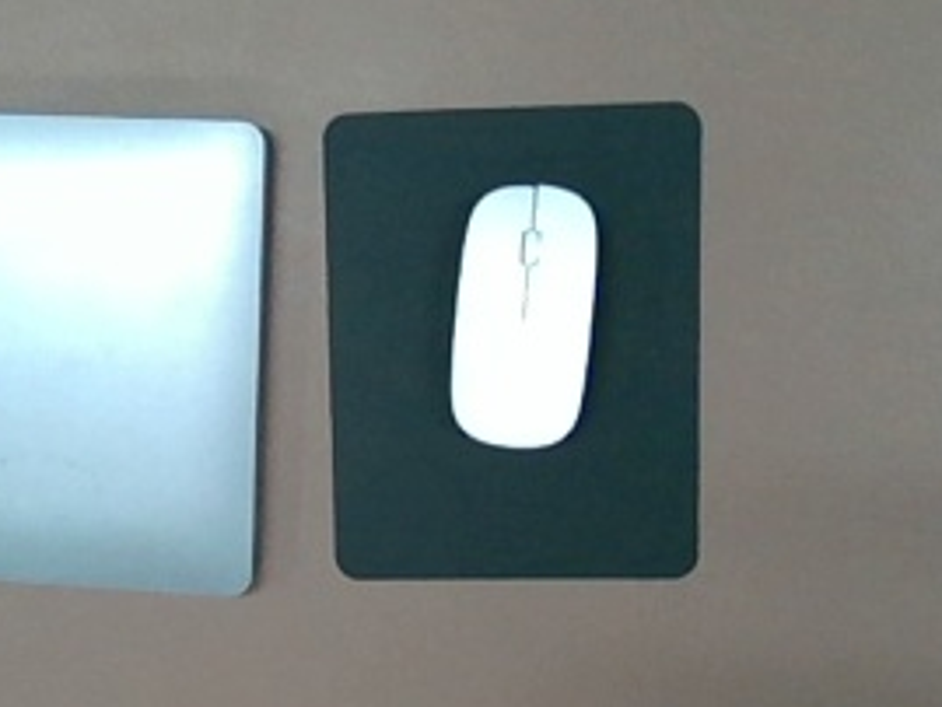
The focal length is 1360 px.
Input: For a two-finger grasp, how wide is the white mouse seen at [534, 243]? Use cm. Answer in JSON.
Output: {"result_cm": 5.9}
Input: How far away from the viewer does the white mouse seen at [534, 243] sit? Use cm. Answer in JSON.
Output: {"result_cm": 58.2}
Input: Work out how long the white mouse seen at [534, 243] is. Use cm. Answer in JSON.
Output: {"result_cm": 11.3}
